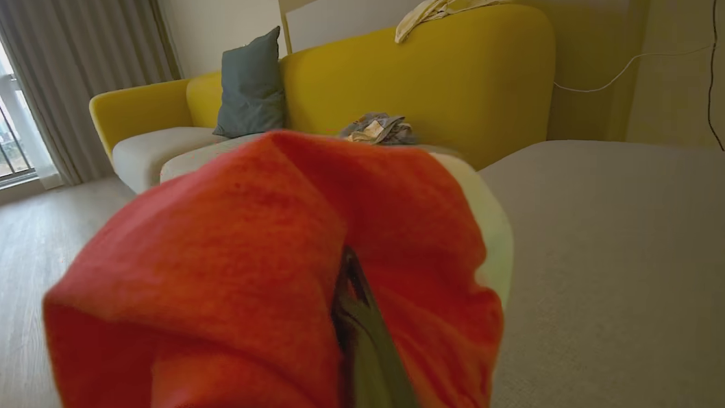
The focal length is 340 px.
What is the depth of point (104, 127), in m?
2.173
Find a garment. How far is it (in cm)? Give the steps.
Location: (376, 129)
Edges: (344, 128), (411, 128)
Span in pixels = 411 - 344 = 67 px
Real span ~ 18.3 cm
Distance = focal length * real span / span in pixels = 340 * 18.3 / 67 = 92.9 cm
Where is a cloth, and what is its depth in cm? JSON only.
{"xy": [455, 1], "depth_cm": 92.3}
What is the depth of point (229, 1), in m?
2.100
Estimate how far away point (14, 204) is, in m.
2.498
